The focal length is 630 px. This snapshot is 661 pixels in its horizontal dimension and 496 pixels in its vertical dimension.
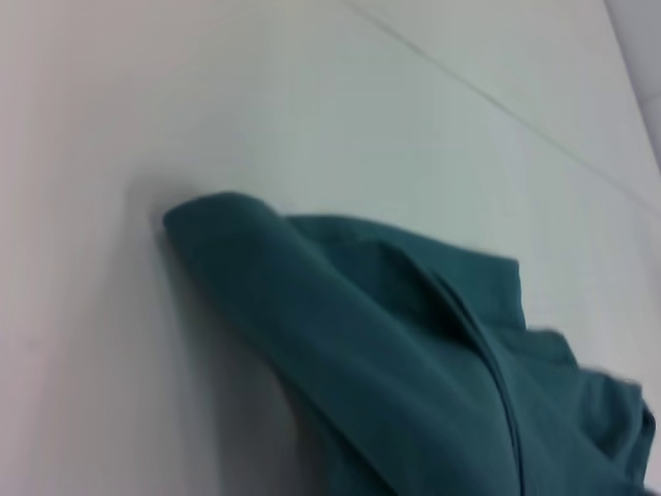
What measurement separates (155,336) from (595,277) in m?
0.43

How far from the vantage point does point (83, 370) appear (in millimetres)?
188

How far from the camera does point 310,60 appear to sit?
1.081 ft

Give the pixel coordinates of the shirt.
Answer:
(413,341)

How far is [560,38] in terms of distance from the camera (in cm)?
70.0

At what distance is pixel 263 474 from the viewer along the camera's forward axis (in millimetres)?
222

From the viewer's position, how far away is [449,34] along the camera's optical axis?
477mm

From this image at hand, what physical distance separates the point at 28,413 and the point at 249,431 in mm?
77

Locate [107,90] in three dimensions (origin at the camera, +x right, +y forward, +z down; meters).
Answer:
(-0.078, 0.229, -0.059)

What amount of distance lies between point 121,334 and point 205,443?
0.05 meters

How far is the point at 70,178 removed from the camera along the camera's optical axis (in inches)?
8.12

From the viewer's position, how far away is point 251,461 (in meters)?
0.22

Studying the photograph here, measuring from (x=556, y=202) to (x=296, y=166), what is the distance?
1.015 feet

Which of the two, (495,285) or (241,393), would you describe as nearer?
(241,393)

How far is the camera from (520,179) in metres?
0.48

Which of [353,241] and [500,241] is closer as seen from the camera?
[353,241]

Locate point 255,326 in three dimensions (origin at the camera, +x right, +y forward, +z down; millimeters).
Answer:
(-24, 221, 26)

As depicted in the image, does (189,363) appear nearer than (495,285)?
Yes
